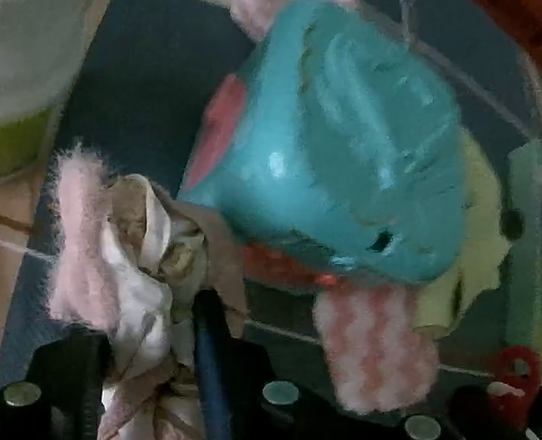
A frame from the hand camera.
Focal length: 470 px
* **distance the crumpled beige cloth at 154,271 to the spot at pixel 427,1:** 14.1 in.
